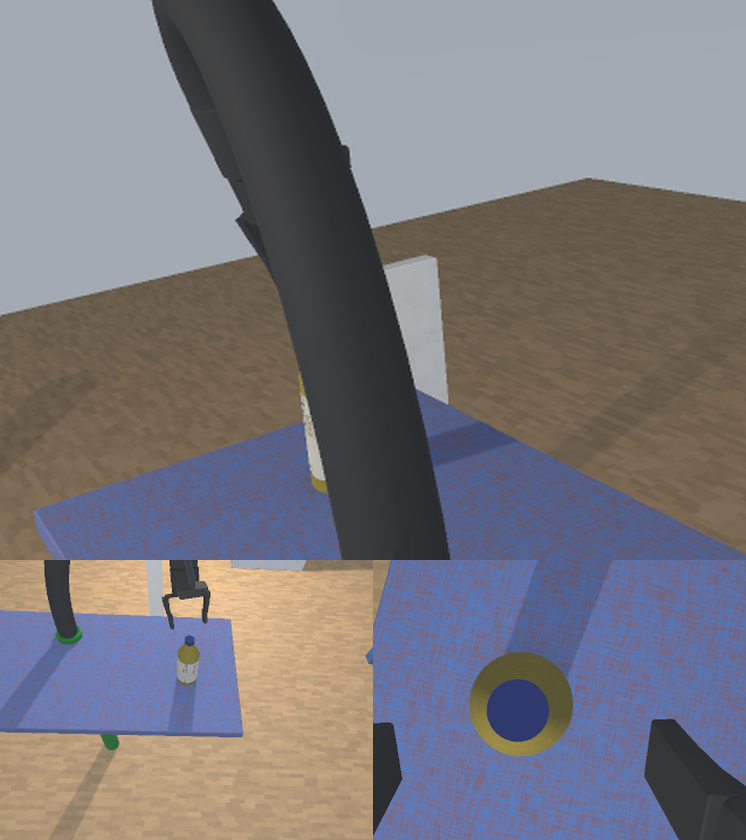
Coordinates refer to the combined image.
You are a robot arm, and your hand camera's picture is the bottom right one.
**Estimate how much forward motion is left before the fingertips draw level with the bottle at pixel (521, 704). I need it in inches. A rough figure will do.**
Roughly 2 inches.

